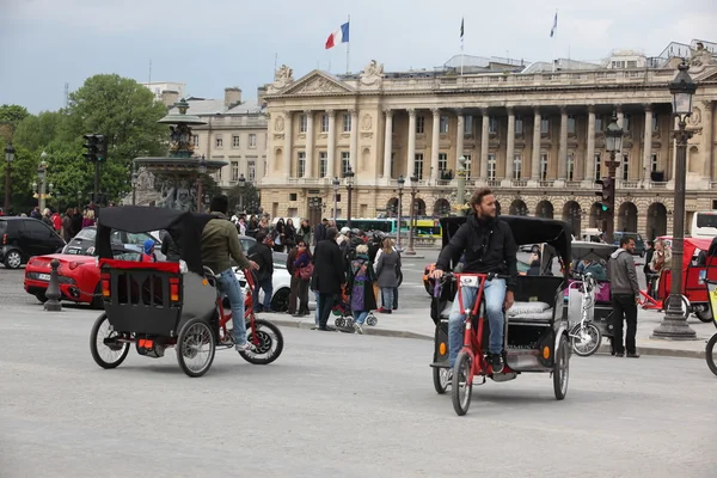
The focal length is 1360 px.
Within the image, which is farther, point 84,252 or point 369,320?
point 84,252

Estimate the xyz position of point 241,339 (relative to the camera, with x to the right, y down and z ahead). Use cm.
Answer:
(-133, 115, 1548)

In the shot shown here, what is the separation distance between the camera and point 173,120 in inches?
2264

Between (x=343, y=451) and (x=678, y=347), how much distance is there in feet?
46.4

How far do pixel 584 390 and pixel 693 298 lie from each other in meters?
16.1

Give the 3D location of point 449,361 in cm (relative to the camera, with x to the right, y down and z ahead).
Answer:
(85, 114, 1260)

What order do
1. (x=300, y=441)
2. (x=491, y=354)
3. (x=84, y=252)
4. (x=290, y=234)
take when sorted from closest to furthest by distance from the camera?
(x=300, y=441) → (x=491, y=354) → (x=84, y=252) → (x=290, y=234)

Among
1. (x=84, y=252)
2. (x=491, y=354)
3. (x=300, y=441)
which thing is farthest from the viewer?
(x=84, y=252)

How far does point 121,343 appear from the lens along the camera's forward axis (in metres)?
15.1

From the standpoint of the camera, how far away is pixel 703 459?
33.4 feet

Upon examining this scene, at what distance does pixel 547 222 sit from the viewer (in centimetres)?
1406

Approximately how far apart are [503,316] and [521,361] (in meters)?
0.60

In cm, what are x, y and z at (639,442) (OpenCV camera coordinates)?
(226, 164, 1089)

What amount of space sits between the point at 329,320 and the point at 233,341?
12.4m

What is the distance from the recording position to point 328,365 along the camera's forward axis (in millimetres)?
16641

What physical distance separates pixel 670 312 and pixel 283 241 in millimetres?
25319

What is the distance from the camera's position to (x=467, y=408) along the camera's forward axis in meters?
12.1

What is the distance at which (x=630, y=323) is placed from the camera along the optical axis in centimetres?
2112

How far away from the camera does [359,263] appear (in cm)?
2666

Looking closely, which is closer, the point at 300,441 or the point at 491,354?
the point at 300,441

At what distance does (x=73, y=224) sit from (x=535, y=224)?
32401 mm

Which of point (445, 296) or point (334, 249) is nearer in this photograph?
point (445, 296)

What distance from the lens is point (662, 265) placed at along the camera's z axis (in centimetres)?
3309
